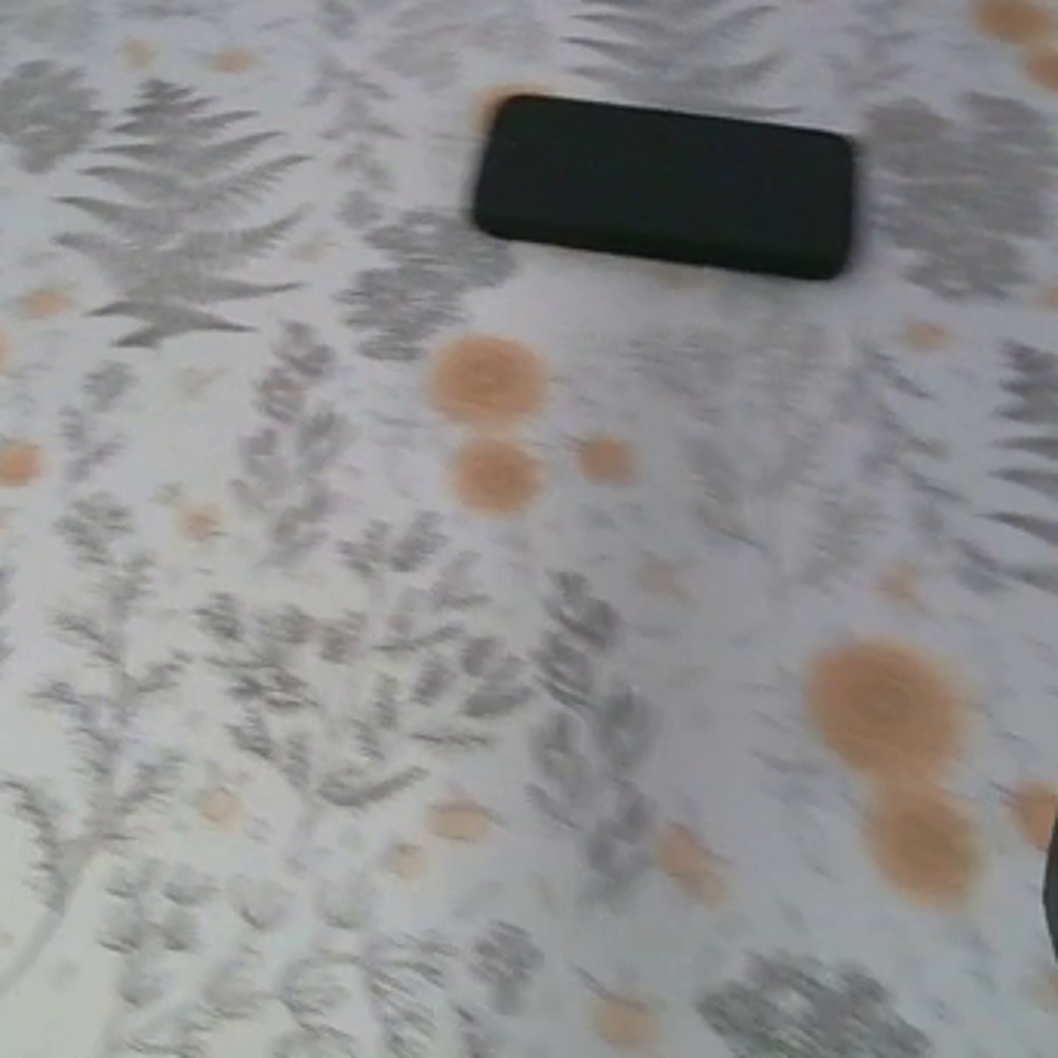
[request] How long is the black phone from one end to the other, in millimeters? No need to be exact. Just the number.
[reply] 149
